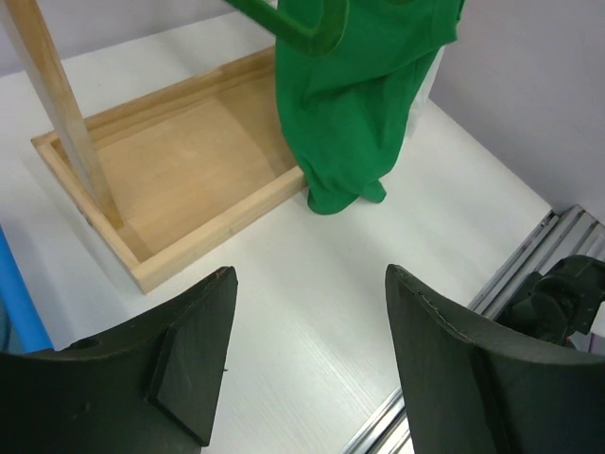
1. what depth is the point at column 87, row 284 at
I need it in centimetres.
Maybe 43.6 centimetres.
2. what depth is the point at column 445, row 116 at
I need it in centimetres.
Maybe 74.2 centimetres.
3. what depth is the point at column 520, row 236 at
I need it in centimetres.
Maybe 62.9 centimetres.
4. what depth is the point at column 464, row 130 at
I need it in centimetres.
Maybe 73.5 centimetres.
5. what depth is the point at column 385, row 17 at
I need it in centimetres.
Maybe 40.2 centimetres.
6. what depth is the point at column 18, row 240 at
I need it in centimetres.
Maybe 44.2 centimetres.
